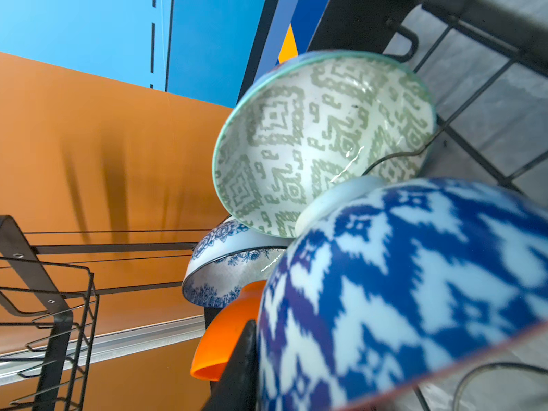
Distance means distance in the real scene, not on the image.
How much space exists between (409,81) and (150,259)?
0.419 meters

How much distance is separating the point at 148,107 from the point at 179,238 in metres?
0.210

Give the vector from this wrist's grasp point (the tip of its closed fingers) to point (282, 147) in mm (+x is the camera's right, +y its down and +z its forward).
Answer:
(5, -88, 71)

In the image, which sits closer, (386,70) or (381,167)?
(386,70)

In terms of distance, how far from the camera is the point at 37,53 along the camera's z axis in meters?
0.165

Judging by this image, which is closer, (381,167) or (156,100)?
(381,167)

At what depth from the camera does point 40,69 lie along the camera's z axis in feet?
0.566

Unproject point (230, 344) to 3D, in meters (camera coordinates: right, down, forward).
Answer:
(-0.026, 0.080, 0.145)

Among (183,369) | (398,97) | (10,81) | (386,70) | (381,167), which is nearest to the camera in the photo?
(386,70)

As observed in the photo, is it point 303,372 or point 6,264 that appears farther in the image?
point 6,264

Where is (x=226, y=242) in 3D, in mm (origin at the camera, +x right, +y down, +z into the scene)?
(-35, 25, 174)

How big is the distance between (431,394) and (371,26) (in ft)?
0.673

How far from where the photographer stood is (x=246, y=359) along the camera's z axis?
0.237 ft

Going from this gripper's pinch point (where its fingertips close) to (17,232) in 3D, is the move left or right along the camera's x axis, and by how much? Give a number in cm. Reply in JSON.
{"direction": "left", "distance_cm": 18.5}

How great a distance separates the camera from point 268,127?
0.499 feet

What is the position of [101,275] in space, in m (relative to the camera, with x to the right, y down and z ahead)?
(-0.282, 0.108, 0.390)

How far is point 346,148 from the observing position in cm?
16.7

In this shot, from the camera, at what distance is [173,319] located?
0.628 m

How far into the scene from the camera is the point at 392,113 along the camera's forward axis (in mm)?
129

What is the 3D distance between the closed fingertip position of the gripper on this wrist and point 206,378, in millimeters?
129

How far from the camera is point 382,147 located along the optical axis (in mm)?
149

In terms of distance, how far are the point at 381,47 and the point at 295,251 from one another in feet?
0.462

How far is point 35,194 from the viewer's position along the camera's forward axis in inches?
9.72

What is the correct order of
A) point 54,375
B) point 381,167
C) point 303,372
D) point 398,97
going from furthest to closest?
point 54,375 → point 381,167 → point 398,97 → point 303,372

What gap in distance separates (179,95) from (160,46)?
0.128 feet

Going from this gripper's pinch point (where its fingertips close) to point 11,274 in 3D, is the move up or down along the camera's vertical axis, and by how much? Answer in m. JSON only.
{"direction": "down", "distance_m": 0.039}

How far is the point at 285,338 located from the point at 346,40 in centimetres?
15.0
